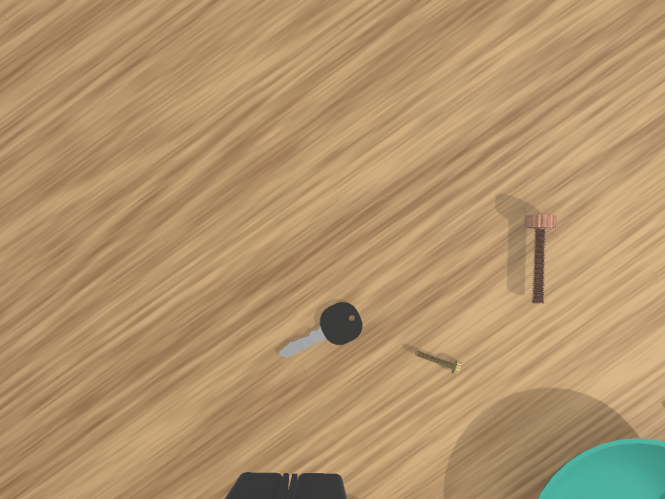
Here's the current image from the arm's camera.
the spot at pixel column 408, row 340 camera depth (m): 0.39
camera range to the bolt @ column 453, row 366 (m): 0.39
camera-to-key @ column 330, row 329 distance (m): 0.39
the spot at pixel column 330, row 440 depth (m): 0.40
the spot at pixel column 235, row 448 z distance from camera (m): 0.40
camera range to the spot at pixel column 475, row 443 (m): 0.39
